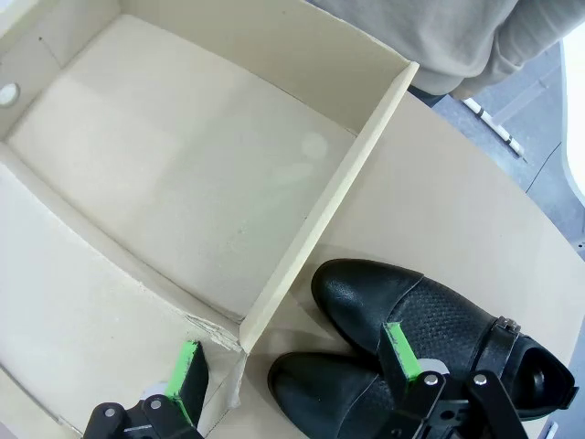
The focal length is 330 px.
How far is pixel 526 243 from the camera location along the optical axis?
0.327 metres

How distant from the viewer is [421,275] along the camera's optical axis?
26.2 cm

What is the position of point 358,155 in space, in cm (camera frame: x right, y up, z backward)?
(3.6, 3.8, -17.4)

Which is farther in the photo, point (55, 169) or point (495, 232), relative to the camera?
point (495, 232)

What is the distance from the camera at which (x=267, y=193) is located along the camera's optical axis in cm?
28.9

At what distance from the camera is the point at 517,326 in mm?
219

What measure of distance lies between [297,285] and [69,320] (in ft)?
0.675

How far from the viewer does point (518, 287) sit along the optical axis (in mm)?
312

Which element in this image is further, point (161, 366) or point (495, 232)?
point (495, 232)

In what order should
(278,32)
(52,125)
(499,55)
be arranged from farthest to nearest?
(499,55)
(52,125)
(278,32)

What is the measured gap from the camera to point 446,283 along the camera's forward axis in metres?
0.297

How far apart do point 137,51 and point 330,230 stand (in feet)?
0.919

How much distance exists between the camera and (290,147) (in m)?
0.301

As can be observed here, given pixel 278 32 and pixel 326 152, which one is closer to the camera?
pixel 278 32

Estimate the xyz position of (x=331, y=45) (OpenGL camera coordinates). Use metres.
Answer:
(0.030, 0.137, -0.226)

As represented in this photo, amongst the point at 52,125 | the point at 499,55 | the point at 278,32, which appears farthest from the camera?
the point at 499,55

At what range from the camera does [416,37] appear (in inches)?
14.58

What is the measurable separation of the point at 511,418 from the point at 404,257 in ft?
0.770

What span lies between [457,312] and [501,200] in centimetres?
17.6

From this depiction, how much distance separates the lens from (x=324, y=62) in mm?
246

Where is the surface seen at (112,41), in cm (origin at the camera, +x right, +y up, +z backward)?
(-20.5, 21.1, -29.8)

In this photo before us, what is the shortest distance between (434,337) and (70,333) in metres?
0.300

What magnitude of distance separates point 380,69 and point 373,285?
163 millimetres
